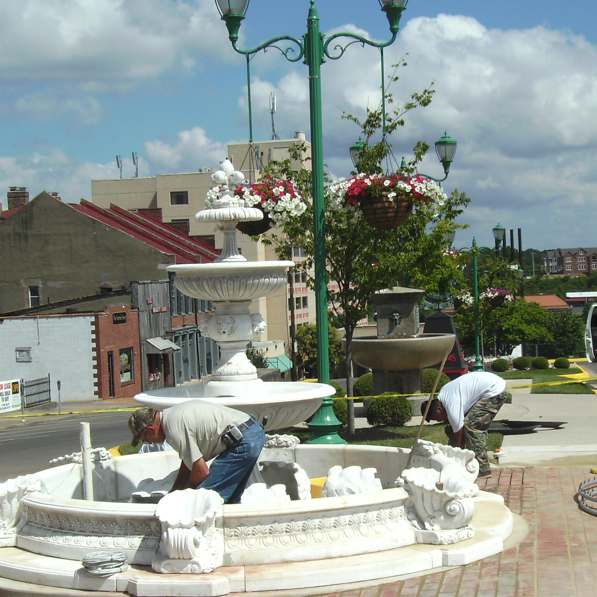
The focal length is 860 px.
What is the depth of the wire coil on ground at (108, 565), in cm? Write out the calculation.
Edges: (83, 568), (127, 557)
Physical span: about 30.0 cm
Apparent span = sqrt((127 - 83)^2 + (568 - 557)^2) = 45 px
Depth = focal length * physical span / apparent span = 860 * 30.0 / 45 = 573.3 cm
